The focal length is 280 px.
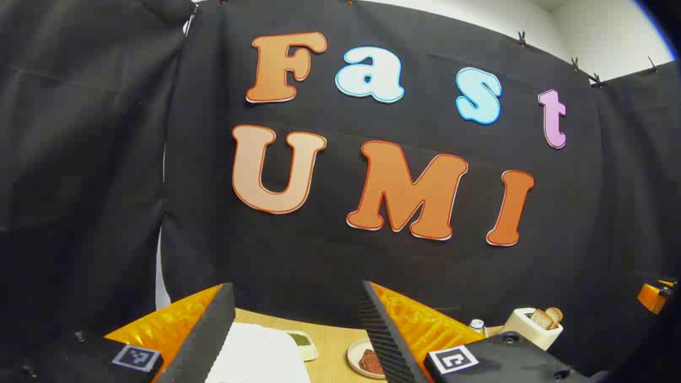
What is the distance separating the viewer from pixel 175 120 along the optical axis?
0.818 metres

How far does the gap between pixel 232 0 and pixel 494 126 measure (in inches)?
42.96

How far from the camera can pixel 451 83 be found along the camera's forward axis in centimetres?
75.7

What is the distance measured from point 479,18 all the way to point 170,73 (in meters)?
1.231

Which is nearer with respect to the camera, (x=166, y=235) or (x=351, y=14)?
(x=351, y=14)

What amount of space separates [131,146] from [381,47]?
890 mm

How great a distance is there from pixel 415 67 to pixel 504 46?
42.4cm

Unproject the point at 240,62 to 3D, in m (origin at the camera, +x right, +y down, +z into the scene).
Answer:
(-0.330, -0.500, 0.778)

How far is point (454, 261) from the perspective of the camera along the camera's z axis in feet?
2.635

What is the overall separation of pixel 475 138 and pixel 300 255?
703 mm

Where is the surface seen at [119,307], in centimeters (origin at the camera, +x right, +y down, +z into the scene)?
(-76.2, 50.3, 64.2)

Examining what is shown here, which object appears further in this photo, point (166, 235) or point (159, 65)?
point (166, 235)

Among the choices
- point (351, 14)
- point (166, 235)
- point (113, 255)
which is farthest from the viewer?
point (166, 235)

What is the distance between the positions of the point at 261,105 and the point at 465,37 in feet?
2.560

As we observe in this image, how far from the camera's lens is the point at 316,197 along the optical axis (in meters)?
0.828

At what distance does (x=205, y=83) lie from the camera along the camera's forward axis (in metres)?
0.798

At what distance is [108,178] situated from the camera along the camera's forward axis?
22.47 inches

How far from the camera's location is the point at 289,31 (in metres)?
0.758

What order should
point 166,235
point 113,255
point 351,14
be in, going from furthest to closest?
point 166,235 → point 351,14 → point 113,255

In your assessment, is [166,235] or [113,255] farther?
[166,235]

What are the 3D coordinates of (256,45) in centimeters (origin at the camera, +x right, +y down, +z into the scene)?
(-27.0, -56.9, 77.1)

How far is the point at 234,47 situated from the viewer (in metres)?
0.767

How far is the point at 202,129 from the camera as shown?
2.736 feet
